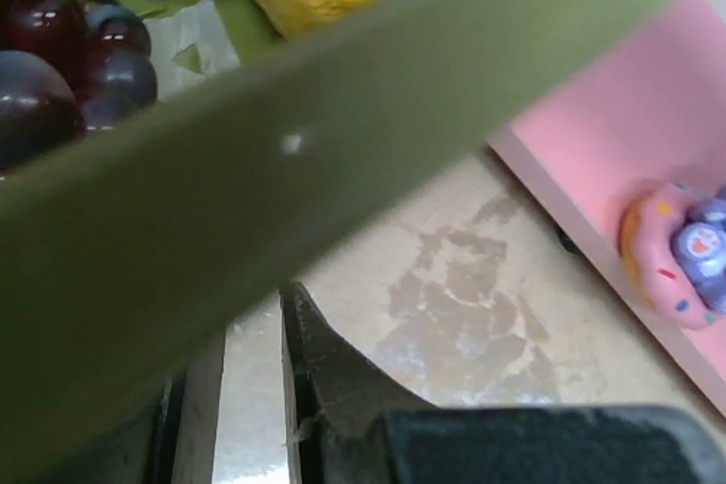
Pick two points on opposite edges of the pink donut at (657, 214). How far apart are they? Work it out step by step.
Physical span ≈ 5.5 cm
Edge pixels: (654, 190), (676, 323)
Span in the image = √((676 − 654)² + (323 − 190)²) = 135 px
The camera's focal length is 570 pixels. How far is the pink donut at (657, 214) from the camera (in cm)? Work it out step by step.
Distance from the camera = focal length × physical span ÷ span in the image = 570 × 5.5 ÷ 135 = 23.2 cm
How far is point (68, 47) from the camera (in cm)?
14.2
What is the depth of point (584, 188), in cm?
23.9
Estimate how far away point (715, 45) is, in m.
0.306
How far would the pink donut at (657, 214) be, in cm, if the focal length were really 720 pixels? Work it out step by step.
Distance from the camera = focal length × physical span ÷ span in the image = 720 × 5.5 ÷ 135 = 29.3 cm
